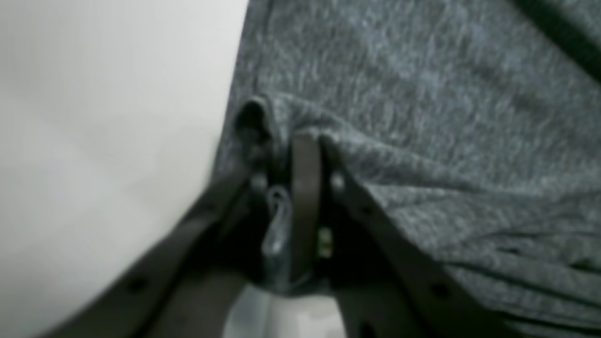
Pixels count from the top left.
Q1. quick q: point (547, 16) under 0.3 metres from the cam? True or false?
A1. true

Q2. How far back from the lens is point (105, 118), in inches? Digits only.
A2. 5.2

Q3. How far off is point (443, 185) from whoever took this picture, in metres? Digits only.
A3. 0.154

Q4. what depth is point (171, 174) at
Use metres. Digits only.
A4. 0.141

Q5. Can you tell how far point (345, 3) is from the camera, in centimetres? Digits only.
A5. 15.2

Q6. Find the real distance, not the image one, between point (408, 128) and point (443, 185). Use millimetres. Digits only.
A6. 29

